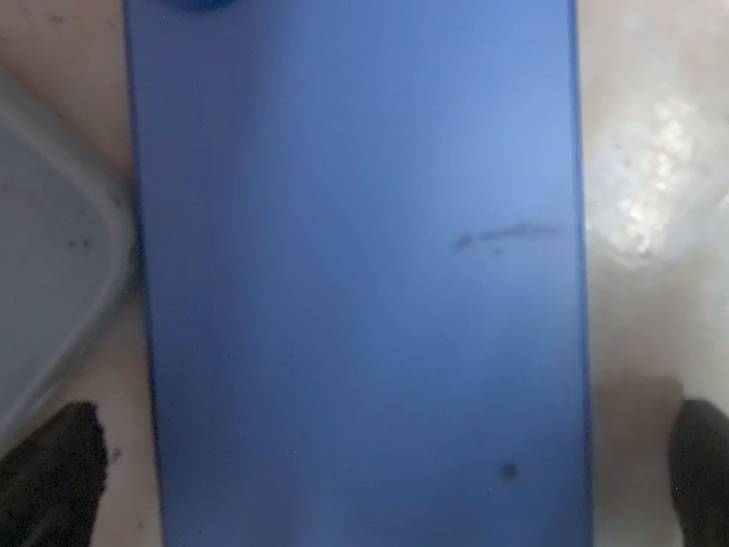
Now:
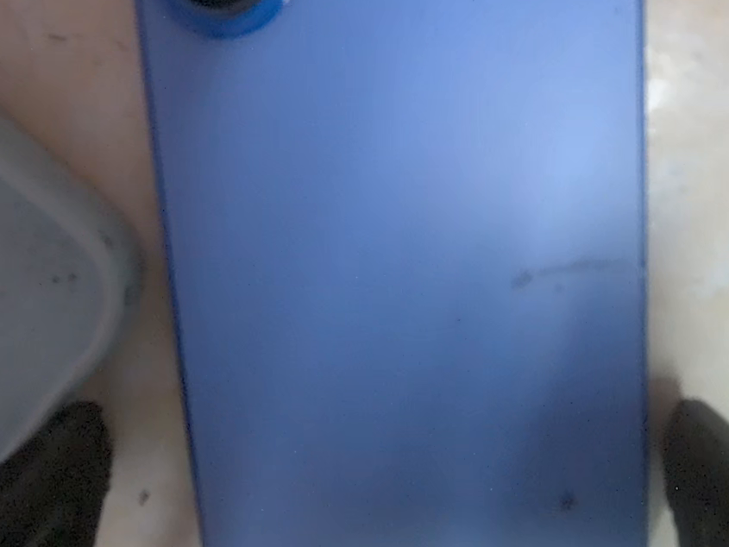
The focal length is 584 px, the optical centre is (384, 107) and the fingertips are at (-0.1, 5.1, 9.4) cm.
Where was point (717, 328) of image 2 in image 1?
[669, 302]
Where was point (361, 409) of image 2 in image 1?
[314, 371]
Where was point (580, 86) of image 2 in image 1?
[518, 60]
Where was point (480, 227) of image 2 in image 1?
[425, 192]
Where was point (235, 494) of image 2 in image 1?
[195, 454]
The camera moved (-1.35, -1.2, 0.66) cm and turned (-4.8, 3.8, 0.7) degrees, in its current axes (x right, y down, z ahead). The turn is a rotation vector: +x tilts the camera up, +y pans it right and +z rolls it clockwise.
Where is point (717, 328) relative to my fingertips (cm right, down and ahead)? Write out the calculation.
In image 1: (669, 302)
Lens distortion: small
Without the rotation = (669, 302) rotated by (4.8, -3.8, -0.7) degrees = (618, 241)
Parallax in x = 618 - 717 = -99 px
Pixels from centre = 618 - 384 = 234 px
Depth = (focal length * move right - pixels from centre * move ahead) / parallax = (584 * (-1.35) - 234 * 0.66) / (-99) = (-788.4 - 154.44) / (-99) = -942.84 / (-99) = 9.5 cm
Right of the camera: about 5.4 cm
Down from the camera: about 3.4 cm
From the fingertips = (right, down, depth) - fingertips = (5.4, 3.4, 9.5) - (-0.1, 5.1, 9.4) = (5.5, -1.7, 0.1) cm
Is that point where the fingertips would close? no
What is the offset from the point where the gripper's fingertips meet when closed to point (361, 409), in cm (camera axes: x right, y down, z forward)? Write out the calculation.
In image 1: (314, 371)
Lens distortion: small
Without the rotation = (314, 371) rotated by (4.8, -3.8, -0.7) degrees = (280, 317)
Parallax in y = 317 - 409 = -92 px
Pixels from centre = 317 - 107 = 210 px
Depth = (focal length * move down - pixels from centre * move ahead) / parallax = (584 * (-1.2) - 210 * 0.66) / (-92) = (-700.8 - 138.6) / (-92) = -839.4 / (-92) = 9.1 cm
Right of the camera: about -0.4 cm
Down from the camera: about 4.4 cm
From the fingertips = (right, down, depth) - fingertips = (-0.4, 4.4, 9.1) - (-0.1, 5.1, 9.4) = (-0.3, -0.7, -0.3) cm
Is that point where the fingertips would close? yes
